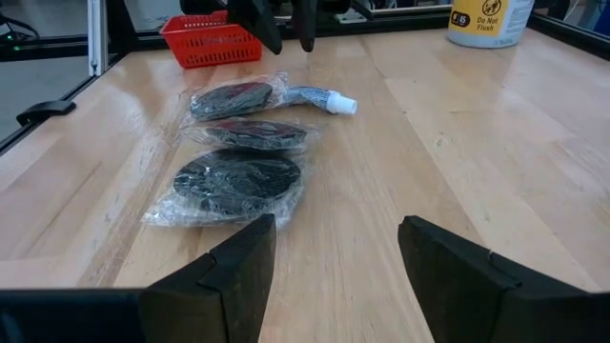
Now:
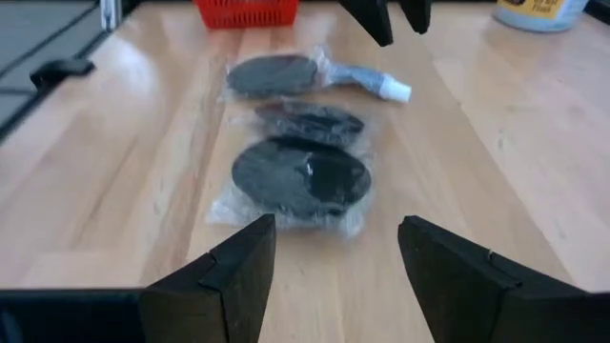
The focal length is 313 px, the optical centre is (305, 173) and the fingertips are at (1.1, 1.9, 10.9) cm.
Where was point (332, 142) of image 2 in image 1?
[270, 148]
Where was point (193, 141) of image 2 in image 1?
[153, 160]
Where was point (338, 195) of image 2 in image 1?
[267, 193]
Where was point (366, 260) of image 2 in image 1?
[294, 248]
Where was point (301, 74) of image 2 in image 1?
[256, 96]
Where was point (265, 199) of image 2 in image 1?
[203, 201]
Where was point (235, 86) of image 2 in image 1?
[197, 111]
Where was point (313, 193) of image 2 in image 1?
[244, 192]
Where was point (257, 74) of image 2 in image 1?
[217, 99]
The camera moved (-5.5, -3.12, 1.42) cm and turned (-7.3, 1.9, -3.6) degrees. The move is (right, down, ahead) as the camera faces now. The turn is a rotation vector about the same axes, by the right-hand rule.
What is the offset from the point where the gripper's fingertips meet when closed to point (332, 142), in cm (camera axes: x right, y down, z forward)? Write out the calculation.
Match in image 1: (270, 148)
Lens distortion: small
Corrected for the turn = (270, 148) rotated by (7.3, -1.9, 3.6) degrees = (262, 105)
Disparity in x = 262 − 332 = -70 px
Pixels from centre = 262 − 305 = -43 px
Depth = (focal length × move right − pixels from centre × move ahead) / disparity = (313 × (-5.5) − (-43) × 1.42) / (-70) = (-1721.5 − (-61.06)) / (-70) = -1660.44 / (-70) = 23.7 cm
Right of the camera = (x − centre x) × depth / focal length = (332 − 305) × 23.7 / 313 = 2.0 cm
Down from the camera = (y − centre y) × depth / focal length = (142 − 173) × 23.7 / 313 = -2.3 cm
Offset = (right, down, depth) − fingertips = (2.0, -2.3, 23.7) − (1.1, 1.9, 10.9) = (0.9, -4.2, 12.8) cm
Between the fingers? no
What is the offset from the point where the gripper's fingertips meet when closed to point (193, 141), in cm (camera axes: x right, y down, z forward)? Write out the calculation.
Match in image 1: (153, 160)
Lens distortion: small
Corrected for the turn = (153, 160) rotated by (7.3, -1.9, 3.6) degrees = (140, 109)
Disparity in x = 140 − 193 = -53 px
Pixels from centre = 140 − 305 = -165 px
Depth = (focal length × move right − pixels from centre × move ahead) / disparity = (313 × (-5.5) − (-165) × 1.42) / (-53) = (-1721.5 − (-234.3)) / (-53) = -1487.2 / (-53) = 28.1 cm
Right of the camera = (x − centre x) × depth / focal length = (193 − 305) × 28.1 / 313 = -10.1 cm
Down from the camera = (y − centre y) × depth / focal length = (141 − 173) × 28.1 / 313 = -2.9 cm
Offset = (right, down, depth) − fingertips = (-10.1, -2.9, 28.1) − (1.1, 1.9, 10.9) = (-11.2, -4.8, 17.2) cm
Between the fingers? no
